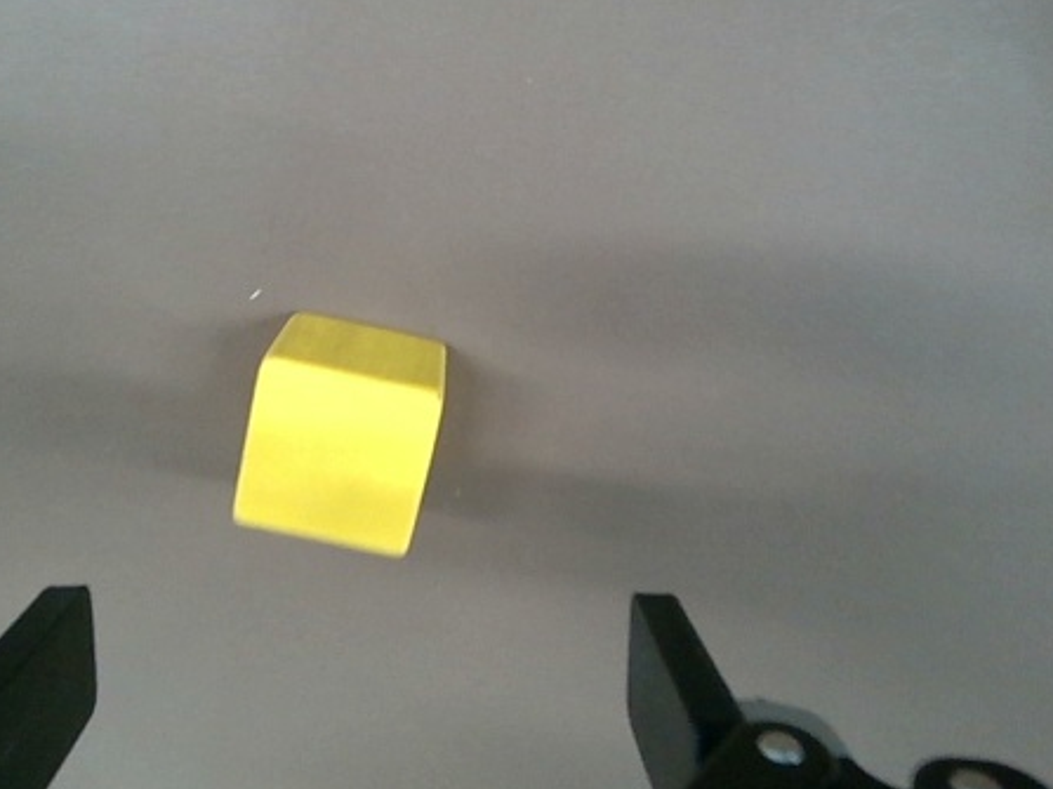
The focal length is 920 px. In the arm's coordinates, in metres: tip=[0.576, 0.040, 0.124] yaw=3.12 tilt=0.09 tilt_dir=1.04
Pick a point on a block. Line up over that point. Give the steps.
Block: pixel (342, 436)
Going straight down, the gripper lands at: (398, 451)
Error right in the picture ~ -0.014 m
Error up in the picture ~ 0.005 m
Picture right, in the arm's axes = (cos(yaw), sin(yaw)) = (cos(3.12), sin(3.12)) = (-1.000, 0.022)
Picture up, in the arm's axes = (-sin(yaw), cos(yaw)) = (-0.022, -1.000)
Move = error right * picture right + error up * picture up = -0.014 * (-1.000, 0.022) + 0.005 * (-0.022, -1.000) = (0.014, -0.005) m
New position = tip + move = (0.576, 0.040) + (0.014, -0.005) = (0.590, 0.035) m
Length of the move = sqrt(0.014**2 + (-0.005)**2) = 0.015 m
Lined up to begin with (within 0.02 m)? 0.015 < 0.02, so yes
